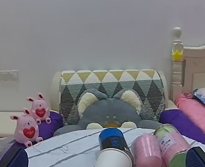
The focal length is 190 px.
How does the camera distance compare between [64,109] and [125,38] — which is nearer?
[64,109]

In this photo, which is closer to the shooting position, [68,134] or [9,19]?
[68,134]

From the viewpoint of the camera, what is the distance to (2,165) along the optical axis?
0.082 metres

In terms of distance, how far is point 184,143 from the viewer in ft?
1.199

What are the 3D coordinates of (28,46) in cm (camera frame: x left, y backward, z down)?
(54.5, -132.6, -27.7)

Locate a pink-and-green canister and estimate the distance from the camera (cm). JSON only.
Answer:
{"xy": [173, 149], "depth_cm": 35.6}

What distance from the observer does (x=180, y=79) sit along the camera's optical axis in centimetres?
132.1

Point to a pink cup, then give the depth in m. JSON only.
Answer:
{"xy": [147, 153], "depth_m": 0.359}

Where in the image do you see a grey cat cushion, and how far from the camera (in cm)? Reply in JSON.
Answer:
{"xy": [108, 113], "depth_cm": 103.2}

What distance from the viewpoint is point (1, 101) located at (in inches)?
56.58

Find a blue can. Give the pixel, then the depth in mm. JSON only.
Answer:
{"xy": [114, 139], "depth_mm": 408}

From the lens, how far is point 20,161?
0.094m

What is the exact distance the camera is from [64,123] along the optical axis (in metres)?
1.147

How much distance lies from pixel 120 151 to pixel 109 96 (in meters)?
0.807

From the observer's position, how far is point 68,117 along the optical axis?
45.43 inches

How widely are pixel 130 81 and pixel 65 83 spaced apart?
1.371 ft

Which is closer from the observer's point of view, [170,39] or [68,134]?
[68,134]

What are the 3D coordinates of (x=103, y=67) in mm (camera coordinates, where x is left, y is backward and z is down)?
(-6, -1350, -114)

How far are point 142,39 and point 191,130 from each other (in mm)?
719

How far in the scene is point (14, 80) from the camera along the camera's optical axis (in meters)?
1.392

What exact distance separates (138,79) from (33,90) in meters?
0.789
